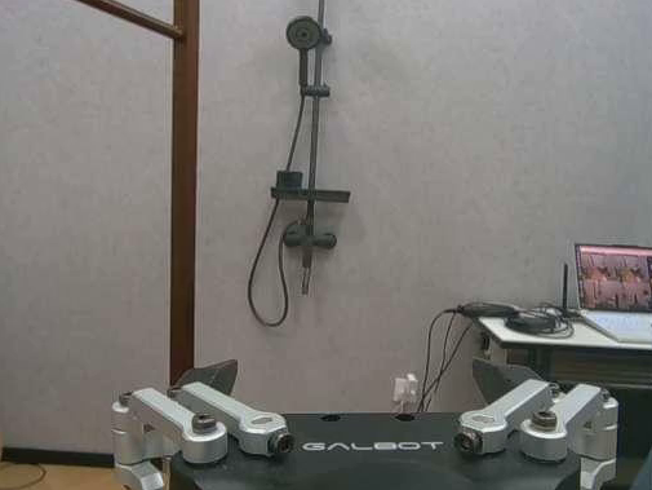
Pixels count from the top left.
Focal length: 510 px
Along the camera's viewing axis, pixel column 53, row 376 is 1.97 m out.
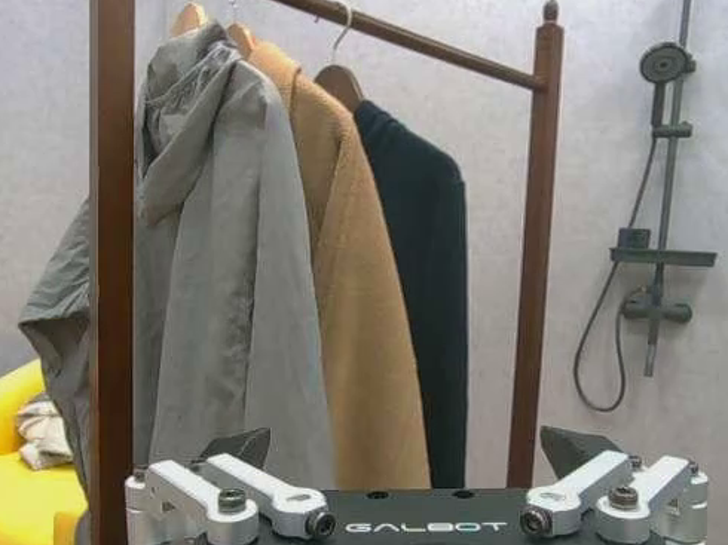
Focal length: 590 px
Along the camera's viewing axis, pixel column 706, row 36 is 1.70 m out.
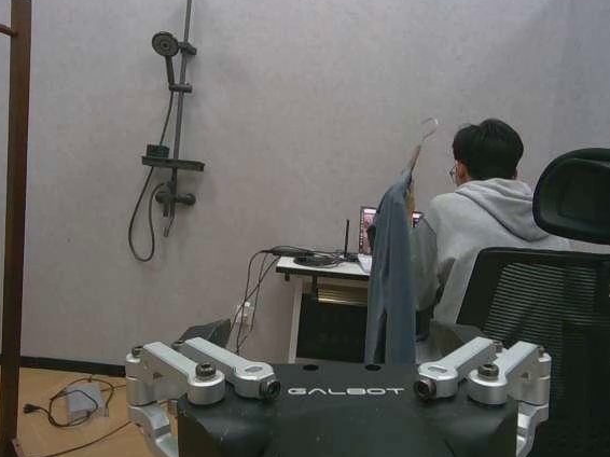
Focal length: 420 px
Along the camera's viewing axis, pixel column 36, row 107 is 2.09 m out.
